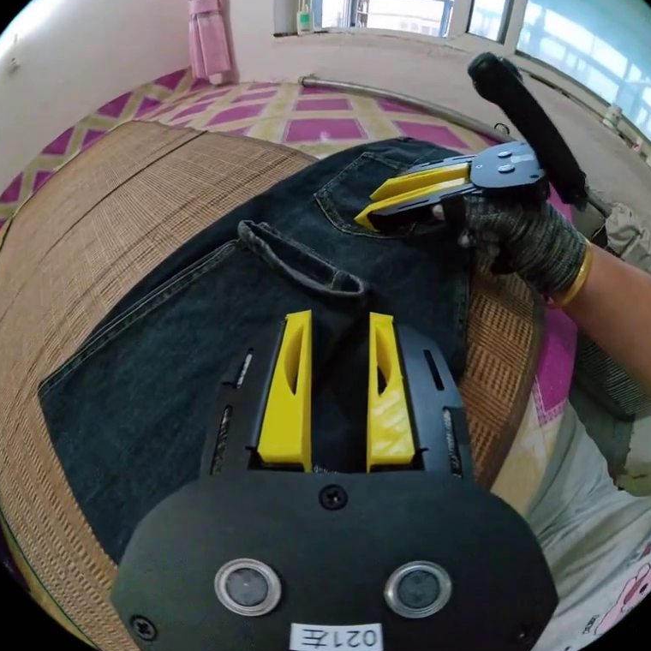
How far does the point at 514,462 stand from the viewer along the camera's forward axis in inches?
4.98

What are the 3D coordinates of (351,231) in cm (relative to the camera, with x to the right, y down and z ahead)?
(2.3, -8.5, 20.7)

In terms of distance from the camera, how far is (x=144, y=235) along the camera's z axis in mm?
222

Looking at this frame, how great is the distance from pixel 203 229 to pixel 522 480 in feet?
1.180

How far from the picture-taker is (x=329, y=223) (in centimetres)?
21.5

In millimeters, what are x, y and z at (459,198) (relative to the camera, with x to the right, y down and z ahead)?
(95, -91, 141)

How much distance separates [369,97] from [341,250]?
0.850 metres

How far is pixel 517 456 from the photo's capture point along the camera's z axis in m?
0.128

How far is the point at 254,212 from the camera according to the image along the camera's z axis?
218 mm

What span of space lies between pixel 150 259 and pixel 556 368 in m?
0.407

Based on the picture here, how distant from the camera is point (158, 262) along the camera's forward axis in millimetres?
199

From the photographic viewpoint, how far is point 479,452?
13.0 cm

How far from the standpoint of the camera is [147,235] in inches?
8.73

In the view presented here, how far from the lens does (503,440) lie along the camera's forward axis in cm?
13.3

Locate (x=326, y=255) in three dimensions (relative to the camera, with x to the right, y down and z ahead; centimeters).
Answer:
(0.1, -5.7, 19.3)
